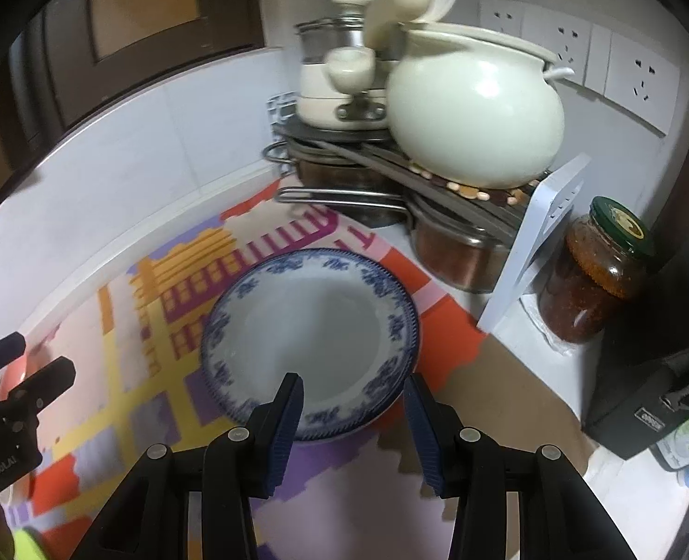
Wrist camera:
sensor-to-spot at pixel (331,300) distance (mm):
285
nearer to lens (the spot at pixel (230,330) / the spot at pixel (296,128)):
spot at pixel (230,330)
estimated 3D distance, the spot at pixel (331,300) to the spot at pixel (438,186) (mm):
149
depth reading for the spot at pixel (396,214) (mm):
349
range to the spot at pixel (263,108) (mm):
359
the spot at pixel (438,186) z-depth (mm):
206
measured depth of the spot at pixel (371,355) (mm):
238
